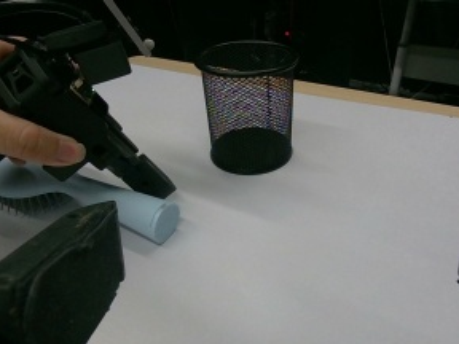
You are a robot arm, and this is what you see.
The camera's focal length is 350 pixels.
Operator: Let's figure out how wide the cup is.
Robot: 75 mm
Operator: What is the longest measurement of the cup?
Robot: 127 mm
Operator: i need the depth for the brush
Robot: 265 mm
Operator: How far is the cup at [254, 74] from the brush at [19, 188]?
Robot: 201 mm
